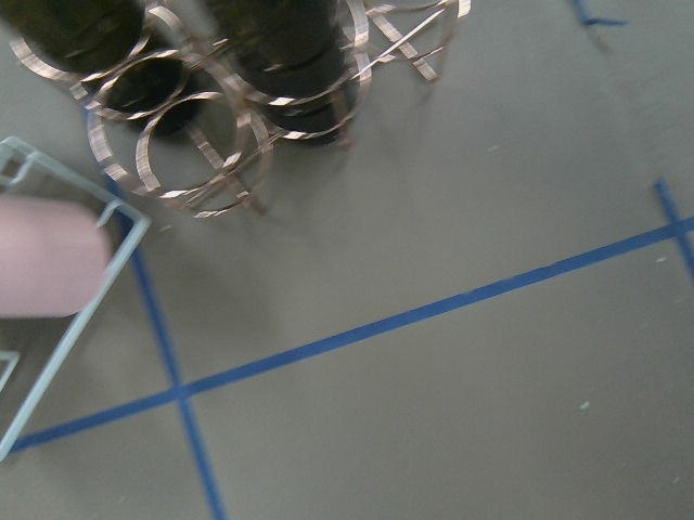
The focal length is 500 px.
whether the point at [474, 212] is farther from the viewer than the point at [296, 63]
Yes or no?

Yes

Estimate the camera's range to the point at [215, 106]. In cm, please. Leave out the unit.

39.4

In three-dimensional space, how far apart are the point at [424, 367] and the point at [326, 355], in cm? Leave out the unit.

7.2

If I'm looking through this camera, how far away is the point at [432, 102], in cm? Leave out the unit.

38.8

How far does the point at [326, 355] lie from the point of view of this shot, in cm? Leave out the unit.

37.4

